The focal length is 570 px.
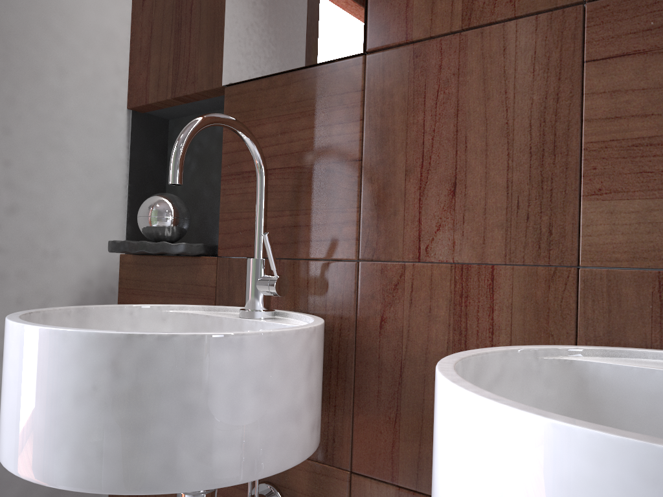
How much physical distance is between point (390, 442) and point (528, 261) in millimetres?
326

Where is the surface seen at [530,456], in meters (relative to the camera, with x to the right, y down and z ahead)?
(0.11, 0.11, 0.31)

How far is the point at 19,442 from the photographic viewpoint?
0.63 metres

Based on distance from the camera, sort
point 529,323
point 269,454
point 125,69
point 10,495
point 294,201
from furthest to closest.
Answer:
point 125,69 > point 10,495 > point 294,201 > point 529,323 > point 269,454

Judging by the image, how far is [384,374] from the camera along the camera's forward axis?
83 cm

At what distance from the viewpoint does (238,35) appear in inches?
41.2

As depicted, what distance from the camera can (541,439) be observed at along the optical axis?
307mm

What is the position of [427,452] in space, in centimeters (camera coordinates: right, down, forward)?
(13, 28, 79)

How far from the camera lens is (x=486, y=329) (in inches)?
29.3

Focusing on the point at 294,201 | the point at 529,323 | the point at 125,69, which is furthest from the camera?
the point at 125,69

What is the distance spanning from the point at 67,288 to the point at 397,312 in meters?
0.71

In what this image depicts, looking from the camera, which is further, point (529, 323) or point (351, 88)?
point (351, 88)

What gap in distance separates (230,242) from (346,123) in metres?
0.31

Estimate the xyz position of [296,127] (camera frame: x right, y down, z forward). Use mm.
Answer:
(-59, -202, 958)

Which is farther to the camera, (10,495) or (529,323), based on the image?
(10,495)

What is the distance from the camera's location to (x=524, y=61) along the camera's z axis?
73 cm

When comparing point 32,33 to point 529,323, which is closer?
point 529,323

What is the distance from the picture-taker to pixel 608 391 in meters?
0.58

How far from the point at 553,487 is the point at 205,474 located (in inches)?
16.3

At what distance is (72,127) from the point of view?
3.81 ft

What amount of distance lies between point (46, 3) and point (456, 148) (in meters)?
0.87

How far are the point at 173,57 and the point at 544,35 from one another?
0.75 meters

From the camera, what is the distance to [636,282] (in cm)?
64
